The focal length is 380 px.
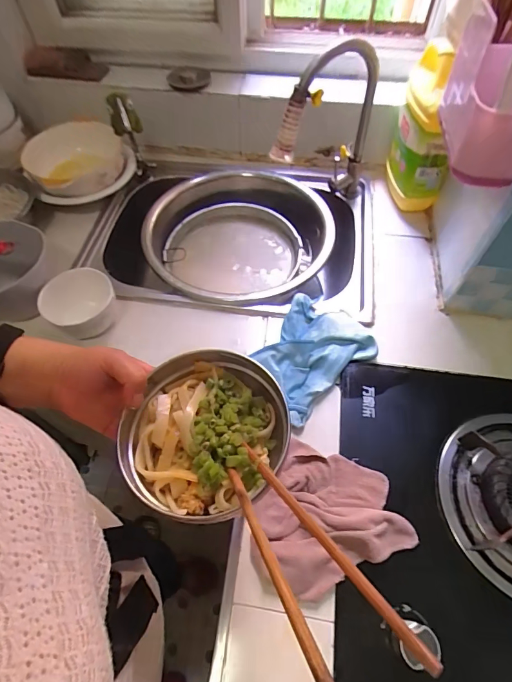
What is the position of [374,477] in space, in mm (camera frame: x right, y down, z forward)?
(145, 168, 475)

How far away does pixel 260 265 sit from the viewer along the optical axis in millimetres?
725

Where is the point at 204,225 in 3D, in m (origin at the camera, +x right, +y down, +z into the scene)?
(-0.105, -0.233, 0.759)

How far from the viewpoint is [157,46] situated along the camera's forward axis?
2.321 ft

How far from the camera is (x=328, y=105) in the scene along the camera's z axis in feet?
2.196

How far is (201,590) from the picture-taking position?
0.909m

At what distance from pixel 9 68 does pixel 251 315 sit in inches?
24.73

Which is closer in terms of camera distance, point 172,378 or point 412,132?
point 172,378

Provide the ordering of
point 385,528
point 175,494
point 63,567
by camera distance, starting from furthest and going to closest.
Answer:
point 385,528
point 175,494
point 63,567

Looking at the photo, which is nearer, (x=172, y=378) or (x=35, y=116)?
(x=172, y=378)

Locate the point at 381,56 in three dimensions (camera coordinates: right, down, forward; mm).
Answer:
(236, -536, 709)

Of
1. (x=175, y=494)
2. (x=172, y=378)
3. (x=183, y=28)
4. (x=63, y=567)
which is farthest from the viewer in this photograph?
(x=183, y=28)

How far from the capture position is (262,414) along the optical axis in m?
0.346

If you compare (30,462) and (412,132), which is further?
(412,132)

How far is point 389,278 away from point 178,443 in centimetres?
45.5

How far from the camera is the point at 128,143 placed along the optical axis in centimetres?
68.5

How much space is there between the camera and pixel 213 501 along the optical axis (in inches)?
12.22

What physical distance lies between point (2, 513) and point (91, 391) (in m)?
0.160

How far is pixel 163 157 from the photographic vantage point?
784mm

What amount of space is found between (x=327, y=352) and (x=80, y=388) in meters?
0.332

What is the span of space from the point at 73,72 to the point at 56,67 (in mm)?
31

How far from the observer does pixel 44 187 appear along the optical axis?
65.1cm

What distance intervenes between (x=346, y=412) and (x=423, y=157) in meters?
0.420
